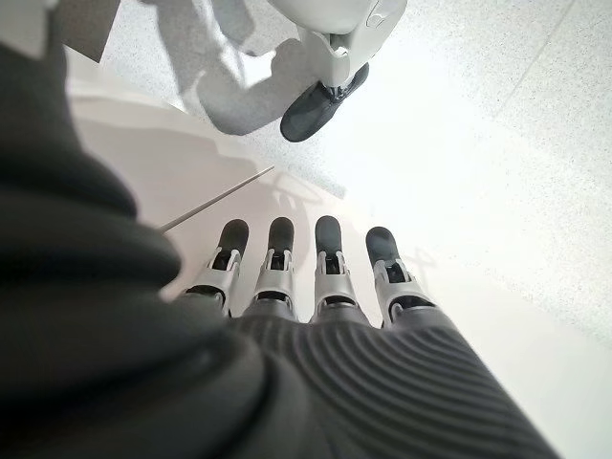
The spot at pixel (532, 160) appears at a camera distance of 0.49 metres.
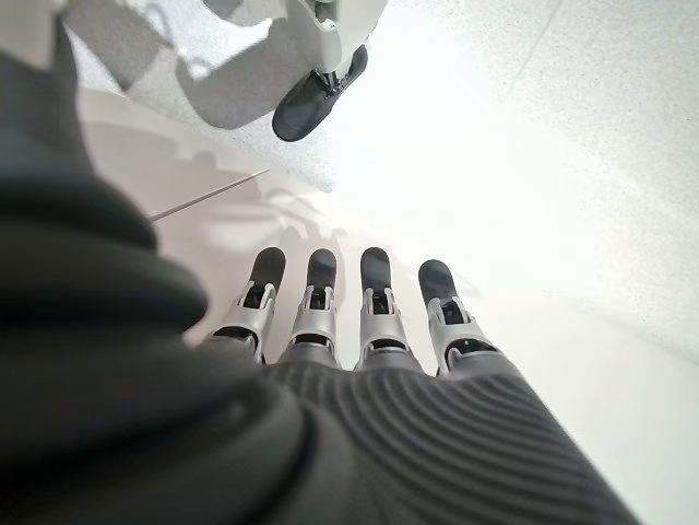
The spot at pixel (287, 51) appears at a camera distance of 0.48 metres.
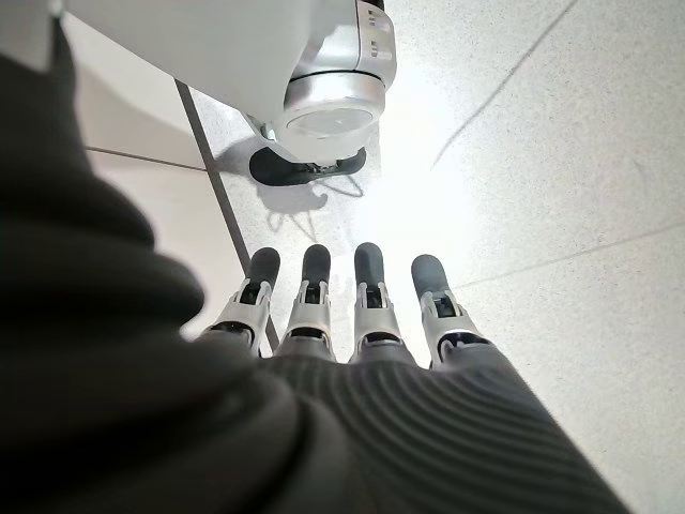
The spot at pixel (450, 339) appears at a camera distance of 0.08 metres.
